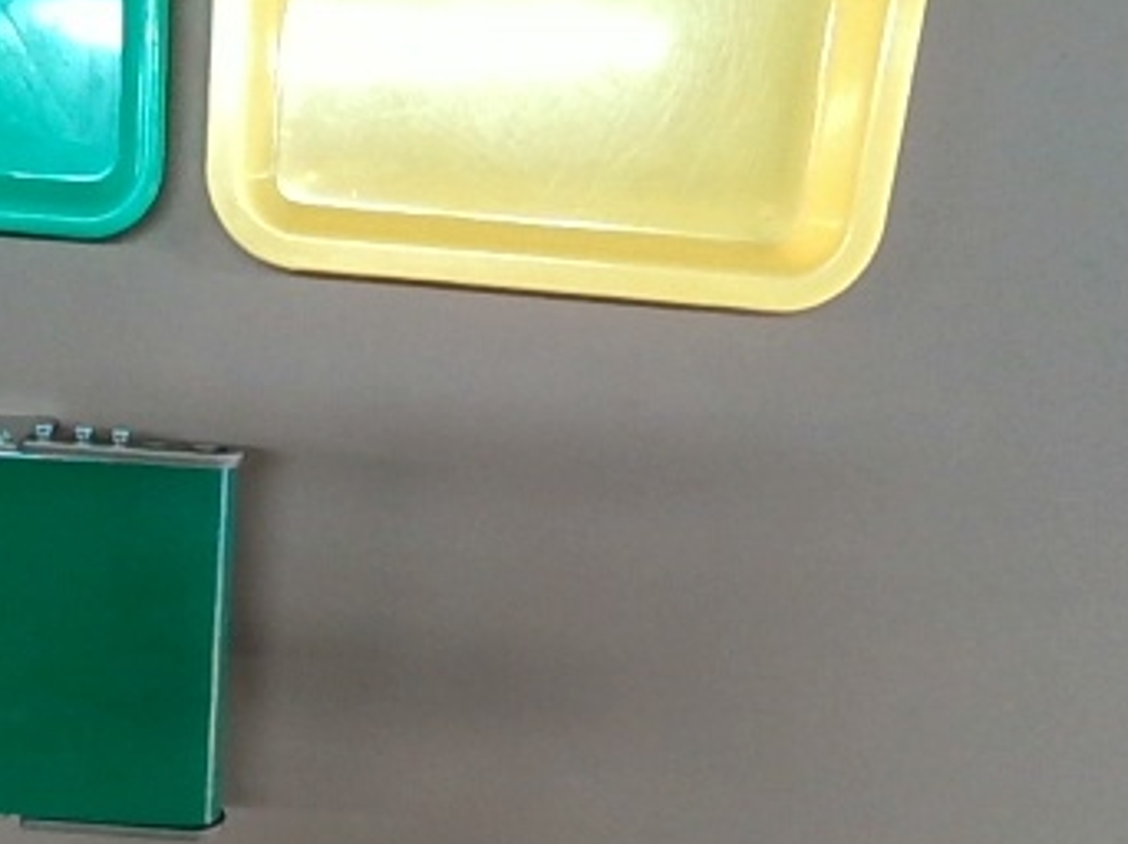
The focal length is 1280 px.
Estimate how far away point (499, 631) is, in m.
0.573
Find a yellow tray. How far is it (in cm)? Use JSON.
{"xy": [562, 34], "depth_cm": 49.9}
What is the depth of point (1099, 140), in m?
0.513
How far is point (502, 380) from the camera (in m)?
0.541
